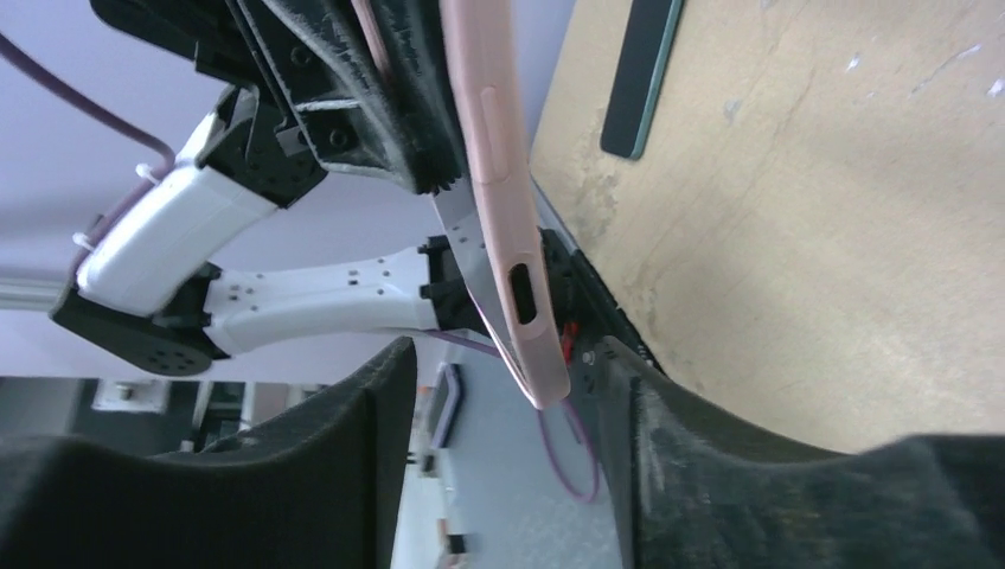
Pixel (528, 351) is 19.7cm above the tabletop.
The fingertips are 19.5cm off the tabletop.
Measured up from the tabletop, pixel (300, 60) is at 26.1cm.
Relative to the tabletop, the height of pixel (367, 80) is 24.0cm.
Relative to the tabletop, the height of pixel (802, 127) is 0.0cm.
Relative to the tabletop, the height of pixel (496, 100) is 22.2cm.
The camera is 24.8cm above the tabletop.
